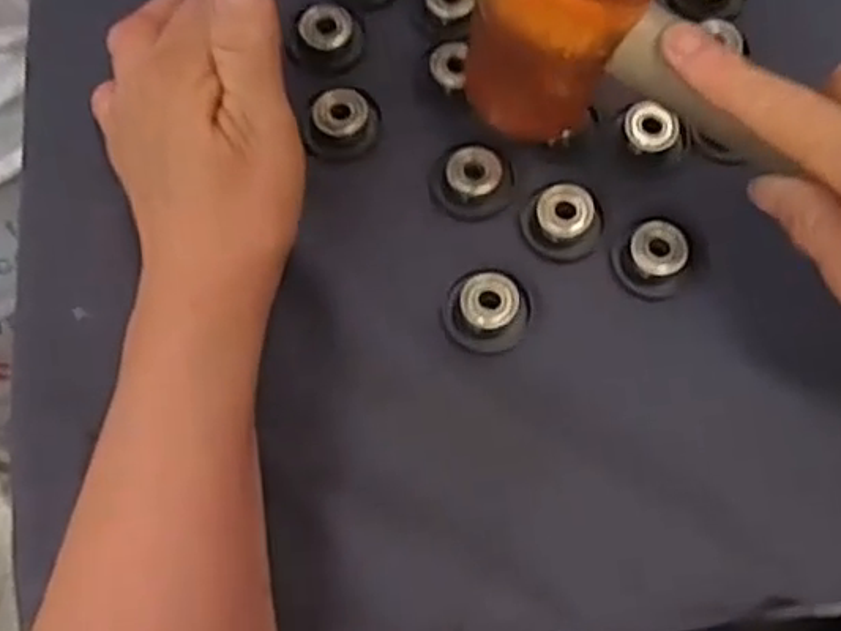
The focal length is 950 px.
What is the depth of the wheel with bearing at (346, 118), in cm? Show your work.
Endpoints: (305, 123), (379, 123)
True size ≈ 2.9 cm
Size in pixels = 379 − 305 = 74 px
Distance from the camera = focal length × true size / size in pixels = 950 × 2.9 / 74 = 37.2 cm
